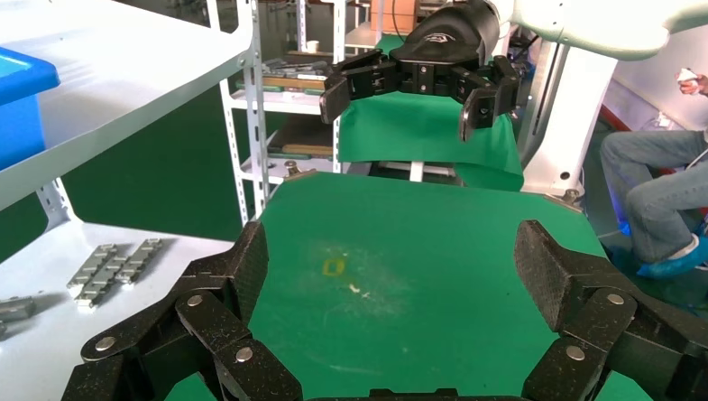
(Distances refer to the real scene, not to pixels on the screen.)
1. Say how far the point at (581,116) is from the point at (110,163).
2.83 meters
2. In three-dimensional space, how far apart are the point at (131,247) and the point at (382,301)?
0.55 meters
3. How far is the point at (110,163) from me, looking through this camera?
2.64 meters
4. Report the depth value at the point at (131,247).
0.80 meters
